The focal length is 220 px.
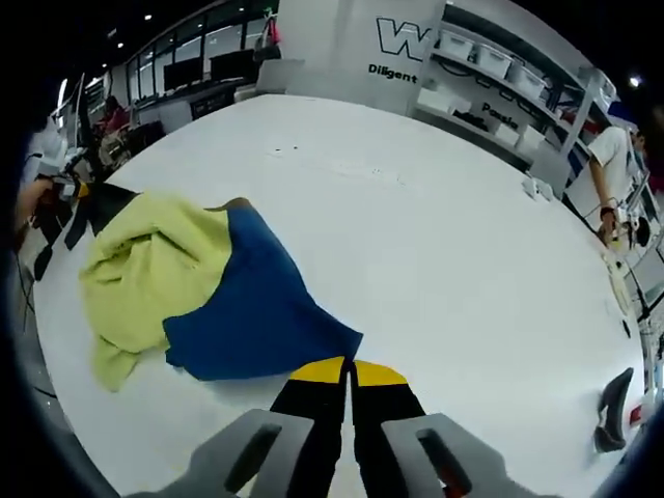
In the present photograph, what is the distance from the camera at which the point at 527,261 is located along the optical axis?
0.28 meters

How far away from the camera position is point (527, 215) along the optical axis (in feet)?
1.31

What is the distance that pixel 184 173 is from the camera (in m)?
0.30

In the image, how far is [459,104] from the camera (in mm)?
1439

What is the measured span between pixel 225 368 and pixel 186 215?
7.06 inches

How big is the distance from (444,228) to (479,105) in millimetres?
2453

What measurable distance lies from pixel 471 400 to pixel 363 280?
0.538 feet

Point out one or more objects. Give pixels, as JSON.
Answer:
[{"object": "person", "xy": [612, 171]}]

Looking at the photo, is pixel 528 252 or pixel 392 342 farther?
pixel 528 252

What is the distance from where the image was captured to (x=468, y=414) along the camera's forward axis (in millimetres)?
138

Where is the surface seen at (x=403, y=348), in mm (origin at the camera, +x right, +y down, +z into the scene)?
(52, 78, 177)

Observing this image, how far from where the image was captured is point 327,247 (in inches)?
9.26

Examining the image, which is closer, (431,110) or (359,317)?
(359,317)

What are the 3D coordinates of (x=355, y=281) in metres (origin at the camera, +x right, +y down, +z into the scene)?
(0.011, 0.021, 0.213)

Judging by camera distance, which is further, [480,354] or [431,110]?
[431,110]

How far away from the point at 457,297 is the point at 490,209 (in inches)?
10.32

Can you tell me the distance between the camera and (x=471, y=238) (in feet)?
0.94

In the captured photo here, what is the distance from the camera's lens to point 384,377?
0.09 meters
